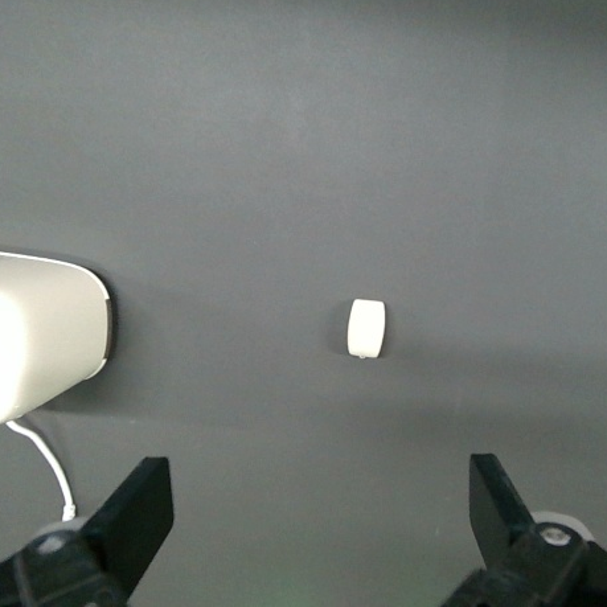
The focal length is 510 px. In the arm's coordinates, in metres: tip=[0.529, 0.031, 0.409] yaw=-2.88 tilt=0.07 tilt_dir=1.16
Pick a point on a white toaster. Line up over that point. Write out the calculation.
White toaster: at (8, 336)
Going straight down, the gripper lands at: (362, 297)
Gap right in the picture: about -0.290 m
Gap up in the picture: about -0.005 m
Picture right, in the arm's axes = (cos(yaw), sin(yaw)) = (cos(-2.88), sin(-2.88)) = (-0.966, -0.259)
Picture up, in the arm's axes = (-sin(yaw), cos(yaw)) = (0.259, -0.966)
Move = gap right * picture right + gap up * picture up = -0.290 * (-0.966, -0.259) + (-0.005) * (0.259, -0.966) = (0.279, 0.080) m
Goal = tip + move = (0.529, 0.031) + (0.279, 0.080) = (0.808, 0.111) m
Distance to move = sqrt(0.279^2 + 0.080^2) = 0.290 m
Lined up before the move (within 0.02 m)? 0.290 >= 0.02, so no
